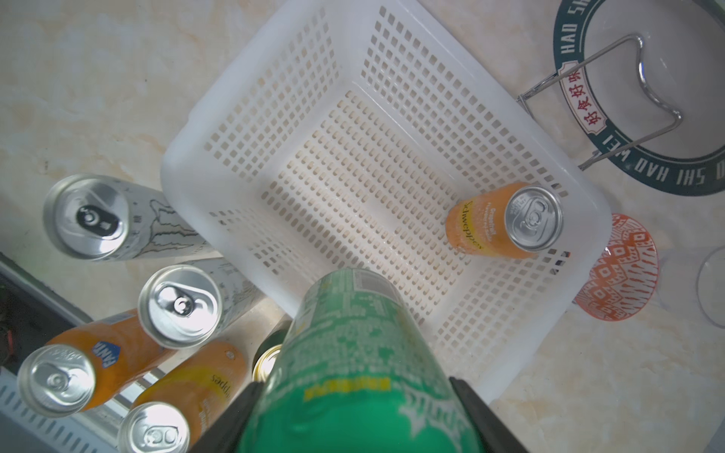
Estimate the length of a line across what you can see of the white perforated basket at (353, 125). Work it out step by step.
Physical span ~ 35.5 cm
Edges: (237, 57), (550, 329)
Span in pixels = sqrt((550 - 237)**2 + (329 - 57)**2) = 415 px
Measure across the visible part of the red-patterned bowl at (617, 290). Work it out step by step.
Physical span ~ 11.1 cm
Edges: (603, 319), (644, 228)
Span in pixels = sqrt((644 - 603)**2 + (319 - 228)**2) = 100 px
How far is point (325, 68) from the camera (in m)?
0.260
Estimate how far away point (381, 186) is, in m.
0.324
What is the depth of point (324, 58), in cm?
25.2
